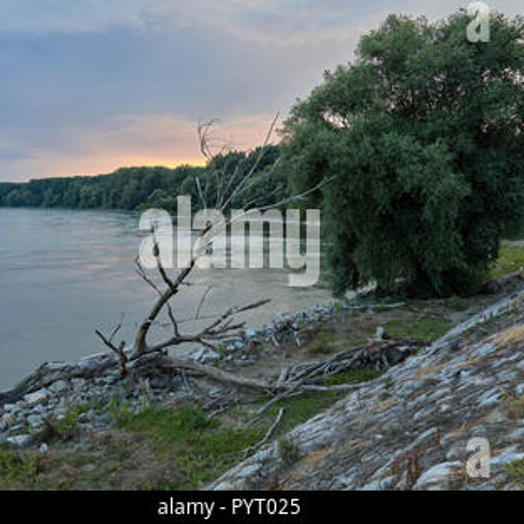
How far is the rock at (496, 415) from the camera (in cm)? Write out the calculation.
Edges: (485, 416), (506, 416)
Physical size ~ 16.9 cm
Apparent size = 506 - 485 = 21 px
Focal length ~ 460 px
Distance = focal length * physical size / apparent size = 460 * 16.9 / 21 = 370.2 cm
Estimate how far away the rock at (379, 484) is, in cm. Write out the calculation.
Edges: (360, 489), (394, 481)
Physical size ~ 25.2 cm
Apparent size = sqrt((394 - 360)**2 + (489 - 481)**2) = 35 px
Distance = focal length * physical size / apparent size = 460 * 25.2 / 35 = 331.2 cm
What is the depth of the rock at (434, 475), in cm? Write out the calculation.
Edges: (412, 488), (462, 463)
Physical size ~ 37.1 cm
Apparent size = sqrt((462 - 412)**2 + (488 - 463)**2) = 56 px
Distance = focal length * physical size / apparent size = 460 * 37.1 / 56 = 304.8 cm
